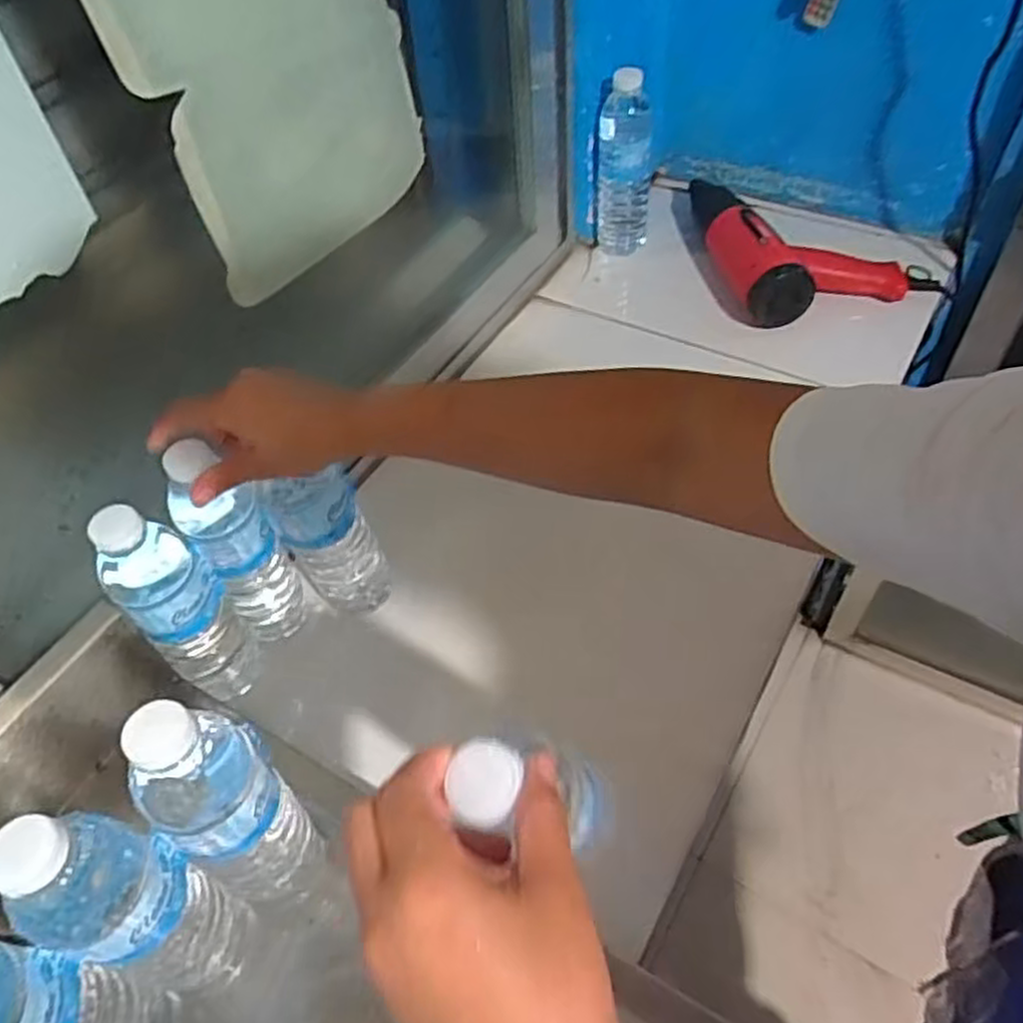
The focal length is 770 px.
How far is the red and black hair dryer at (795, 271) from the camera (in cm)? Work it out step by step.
Opposite edges: (689, 184), (947, 293)
True span ≈ 32.9 cm
Apparent span = √((947 − 689)² + (293 − 184)²) = 280 px
Depth = focal length × true span ÷ apparent span = 770 × 32.9 ÷ 280 = 90.5 cm
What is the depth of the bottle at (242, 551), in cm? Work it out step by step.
Opposite edges: (169, 446), (300, 626)
True span ≈ 17.3 cm
Apparent span = √((300 − 169)² + (626 − 446)²) = 223 px
Depth = focal length × true span ÷ apparent span = 770 × 17.3 ÷ 223 = 59.7 cm
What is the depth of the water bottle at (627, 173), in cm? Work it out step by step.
Opposite edges: (626, 66), (622, 256)
True span ≈ 22.4 cm
Apparent span = √((626 − 622)² + (256 − 66)²) = 190 px
Depth = focal length × true span ÷ apparent span = 770 × 22.4 ÷ 190 = 90.8 cm
